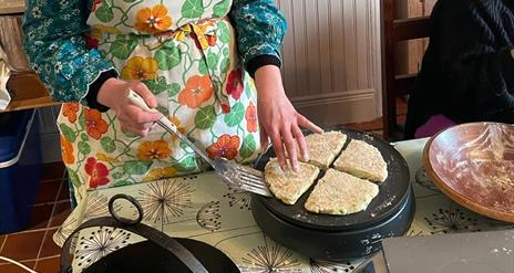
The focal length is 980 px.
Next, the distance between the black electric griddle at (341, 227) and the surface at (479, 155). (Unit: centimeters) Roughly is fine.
Straight line: 49 cm.
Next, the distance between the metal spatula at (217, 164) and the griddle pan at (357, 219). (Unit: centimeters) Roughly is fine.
Straight line: 37 cm.
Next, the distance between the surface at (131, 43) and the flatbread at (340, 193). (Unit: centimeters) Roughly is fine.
Straight line: 68 cm.
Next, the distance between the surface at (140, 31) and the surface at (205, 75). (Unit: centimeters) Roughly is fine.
Straight line: 20 cm.
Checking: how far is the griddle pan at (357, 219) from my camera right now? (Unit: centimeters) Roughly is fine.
Its depth is about 200 cm.
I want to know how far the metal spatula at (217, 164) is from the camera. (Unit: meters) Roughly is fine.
2.19 m.
